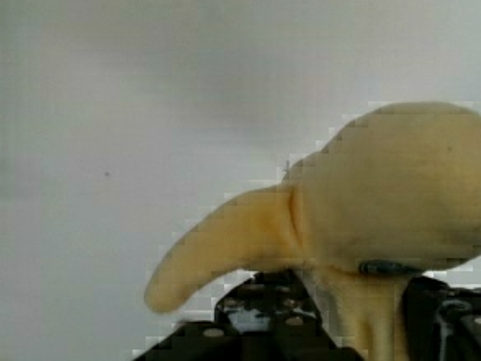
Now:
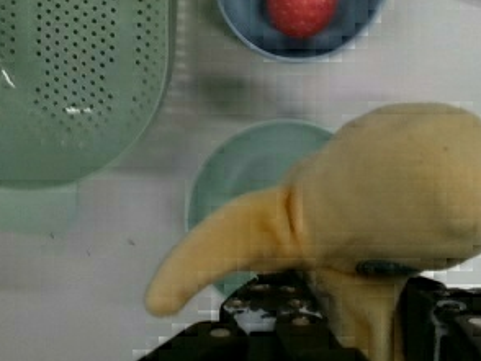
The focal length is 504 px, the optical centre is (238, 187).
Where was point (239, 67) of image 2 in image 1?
out of view
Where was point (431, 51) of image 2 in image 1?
out of view
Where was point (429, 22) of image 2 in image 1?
out of view
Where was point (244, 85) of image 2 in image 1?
out of view
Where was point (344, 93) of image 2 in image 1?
out of view
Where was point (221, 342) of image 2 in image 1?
on the gripper
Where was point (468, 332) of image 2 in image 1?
on the gripper
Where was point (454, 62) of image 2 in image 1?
out of view
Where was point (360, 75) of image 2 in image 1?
out of view
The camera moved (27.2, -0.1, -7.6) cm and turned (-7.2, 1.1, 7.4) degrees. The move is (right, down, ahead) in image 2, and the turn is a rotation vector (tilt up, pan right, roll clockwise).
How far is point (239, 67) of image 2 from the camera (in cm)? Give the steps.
In image 1: out of view, so can't triangulate
Depth by eye ≈ 39.3 cm
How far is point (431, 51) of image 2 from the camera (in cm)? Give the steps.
In image 1: out of view, so can't triangulate
Depth by eye ≈ 39.8 cm
